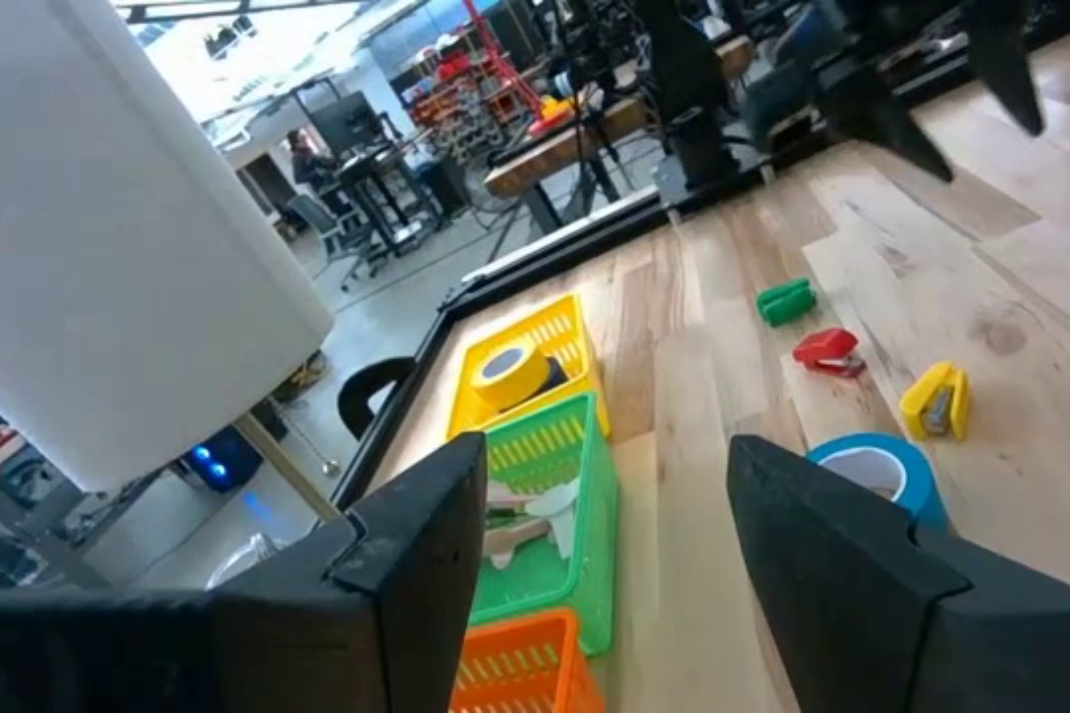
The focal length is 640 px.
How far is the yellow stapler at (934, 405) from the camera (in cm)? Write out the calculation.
Real span ≈ 3.5 cm
Opposite edges: (934, 365), (934, 434)
Span in the image = 434 − 365 = 69 px
Depth = focal length × real span ÷ span in the image = 640 × 3.5 ÷ 69 = 32.5 cm
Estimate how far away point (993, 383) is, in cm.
31.5
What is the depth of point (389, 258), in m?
4.83
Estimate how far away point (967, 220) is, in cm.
44.2
